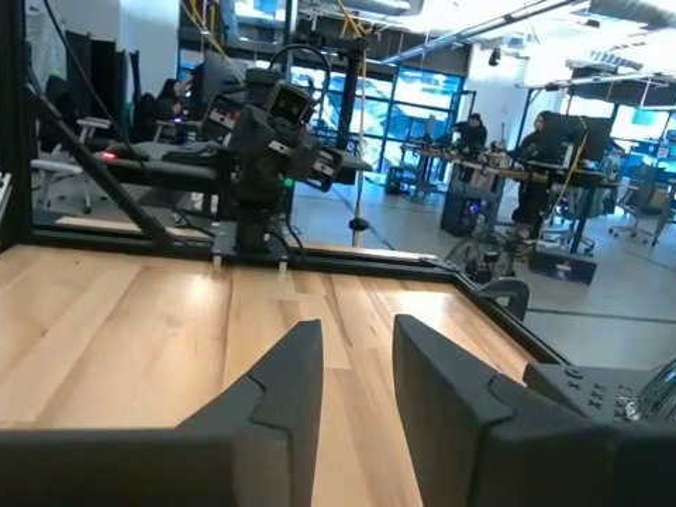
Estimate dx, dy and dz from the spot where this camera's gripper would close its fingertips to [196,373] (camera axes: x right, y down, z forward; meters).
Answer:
(-0.143, 0.097, 0.325)

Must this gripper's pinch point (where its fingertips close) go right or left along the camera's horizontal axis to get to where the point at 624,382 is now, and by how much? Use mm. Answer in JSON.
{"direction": "right", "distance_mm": 155}

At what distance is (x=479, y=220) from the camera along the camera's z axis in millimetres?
5363

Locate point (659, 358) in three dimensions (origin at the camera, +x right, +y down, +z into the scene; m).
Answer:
(1.974, 0.645, 2.873)

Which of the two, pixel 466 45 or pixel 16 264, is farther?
pixel 466 45

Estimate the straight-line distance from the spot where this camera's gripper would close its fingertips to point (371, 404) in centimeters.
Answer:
35.0

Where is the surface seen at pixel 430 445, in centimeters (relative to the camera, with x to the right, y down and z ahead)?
(1.6, 3.4, 8.1)

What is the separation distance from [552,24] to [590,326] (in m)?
4.013

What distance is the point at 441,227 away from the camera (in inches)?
218.34

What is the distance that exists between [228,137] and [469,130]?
549.3 centimetres

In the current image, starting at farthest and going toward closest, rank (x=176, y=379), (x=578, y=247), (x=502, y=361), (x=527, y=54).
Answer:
1. (x=527, y=54)
2. (x=578, y=247)
3. (x=502, y=361)
4. (x=176, y=379)

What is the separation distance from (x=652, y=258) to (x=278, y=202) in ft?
19.939

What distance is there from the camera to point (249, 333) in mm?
532

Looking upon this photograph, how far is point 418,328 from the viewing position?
9.7cm

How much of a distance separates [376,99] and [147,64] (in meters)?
2.707

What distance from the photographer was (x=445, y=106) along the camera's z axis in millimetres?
5822

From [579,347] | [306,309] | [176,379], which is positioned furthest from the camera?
[579,347]

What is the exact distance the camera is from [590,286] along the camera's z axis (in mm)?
4186

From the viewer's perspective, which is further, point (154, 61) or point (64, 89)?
point (154, 61)

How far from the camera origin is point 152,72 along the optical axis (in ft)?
16.035

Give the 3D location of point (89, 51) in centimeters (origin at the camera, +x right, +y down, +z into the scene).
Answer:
(-247.3, -200.9, 441.4)

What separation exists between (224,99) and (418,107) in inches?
220.94

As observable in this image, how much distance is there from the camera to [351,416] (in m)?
0.413

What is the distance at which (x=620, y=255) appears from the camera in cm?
541.9

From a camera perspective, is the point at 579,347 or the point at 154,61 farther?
the point at 154,61

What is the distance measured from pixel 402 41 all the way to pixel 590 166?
2.710 metres

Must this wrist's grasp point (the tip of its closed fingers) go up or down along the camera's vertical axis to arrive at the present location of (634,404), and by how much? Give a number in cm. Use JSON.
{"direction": "down", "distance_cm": 5.8}
